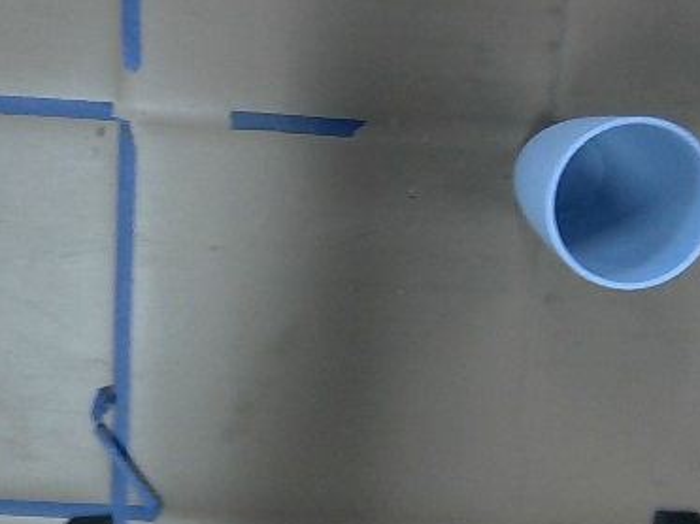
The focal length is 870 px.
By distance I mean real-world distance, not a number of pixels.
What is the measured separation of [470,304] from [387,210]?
74mm

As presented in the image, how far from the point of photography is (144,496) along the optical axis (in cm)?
52.5

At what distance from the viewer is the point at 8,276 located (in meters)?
0.489

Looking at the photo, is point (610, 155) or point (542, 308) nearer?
point (610, 155)

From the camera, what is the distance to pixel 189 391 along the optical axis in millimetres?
513

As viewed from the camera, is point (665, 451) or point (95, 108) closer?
point (95, 108)

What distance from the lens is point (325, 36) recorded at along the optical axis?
46.8 cm

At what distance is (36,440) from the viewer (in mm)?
514

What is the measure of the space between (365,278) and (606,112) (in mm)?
164

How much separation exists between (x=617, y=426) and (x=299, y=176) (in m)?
0.243

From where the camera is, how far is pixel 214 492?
52.9 centimetres

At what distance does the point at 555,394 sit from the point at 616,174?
0.137m

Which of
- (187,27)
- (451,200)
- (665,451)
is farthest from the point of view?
(665,451)

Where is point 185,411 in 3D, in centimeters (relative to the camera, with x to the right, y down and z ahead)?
(-9.6, 8.8, 51.5)

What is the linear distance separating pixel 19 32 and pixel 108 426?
9.05 inches

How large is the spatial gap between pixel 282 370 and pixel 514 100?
0.203 metres

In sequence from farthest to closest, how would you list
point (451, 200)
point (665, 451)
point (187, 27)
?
point (665, 451) → point (451, 200) → point (187, 27)

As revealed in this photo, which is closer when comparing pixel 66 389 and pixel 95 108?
pixel 95 108

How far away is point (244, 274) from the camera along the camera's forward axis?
49.7cm

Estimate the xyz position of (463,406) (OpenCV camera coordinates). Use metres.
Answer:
(0.067, 0.085, 0.524)

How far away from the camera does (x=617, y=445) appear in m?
0.536

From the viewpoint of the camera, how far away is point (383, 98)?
1.567 ft

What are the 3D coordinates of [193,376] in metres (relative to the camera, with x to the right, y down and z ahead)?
(-0.091, 0.066, 0.510)
